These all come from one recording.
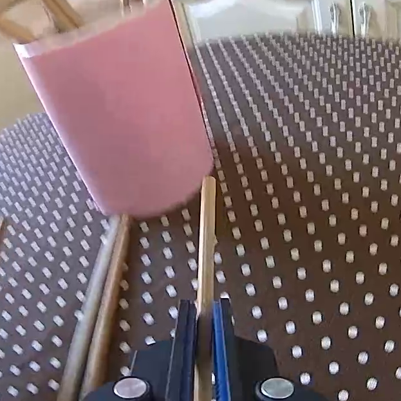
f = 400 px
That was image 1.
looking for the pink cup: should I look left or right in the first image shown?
left
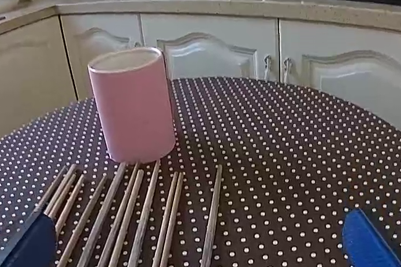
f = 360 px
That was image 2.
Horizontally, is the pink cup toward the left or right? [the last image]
left
